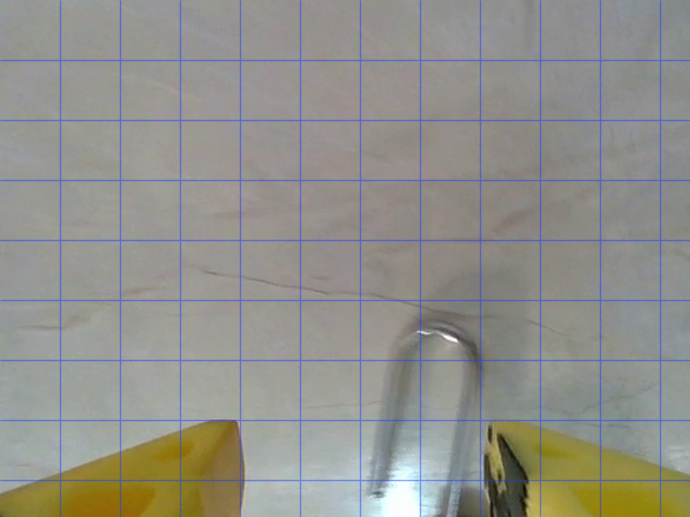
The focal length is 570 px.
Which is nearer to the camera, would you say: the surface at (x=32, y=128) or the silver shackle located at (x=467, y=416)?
the silver shackle located at (x=467, y=416)
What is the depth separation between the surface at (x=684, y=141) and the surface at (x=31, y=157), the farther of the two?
0.052 metres
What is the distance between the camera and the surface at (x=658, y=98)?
0.131 metres
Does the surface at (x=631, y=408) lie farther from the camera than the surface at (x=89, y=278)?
nope
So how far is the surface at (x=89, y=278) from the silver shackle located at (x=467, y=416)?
0.124 metres
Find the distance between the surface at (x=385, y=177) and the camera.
0.153 metres
